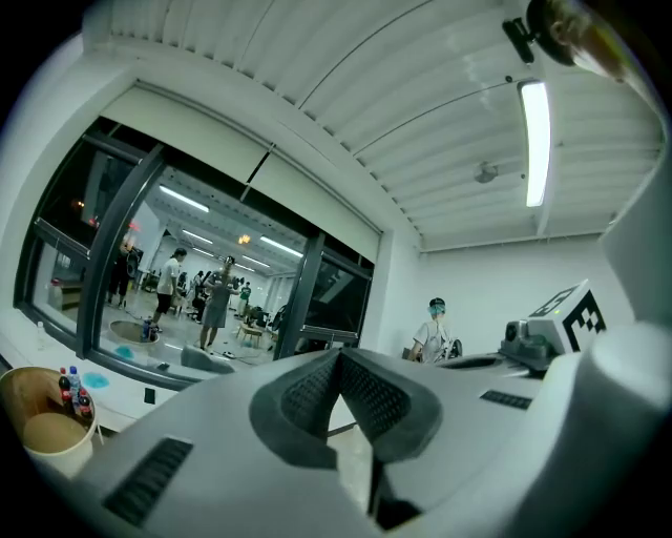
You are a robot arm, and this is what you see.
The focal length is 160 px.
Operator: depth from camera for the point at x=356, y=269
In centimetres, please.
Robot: Roughly 187.6 centimetres.
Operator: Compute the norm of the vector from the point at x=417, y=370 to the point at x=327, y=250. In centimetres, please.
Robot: Roughly 156.8 centimetres.
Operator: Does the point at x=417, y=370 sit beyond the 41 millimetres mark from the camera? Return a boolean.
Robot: True
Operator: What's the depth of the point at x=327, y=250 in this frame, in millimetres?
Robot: Roughly 1608 millimetres.
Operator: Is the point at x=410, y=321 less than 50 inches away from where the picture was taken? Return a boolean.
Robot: False
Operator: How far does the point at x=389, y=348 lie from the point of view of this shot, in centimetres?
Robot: Roughly 180.3 centimetres.
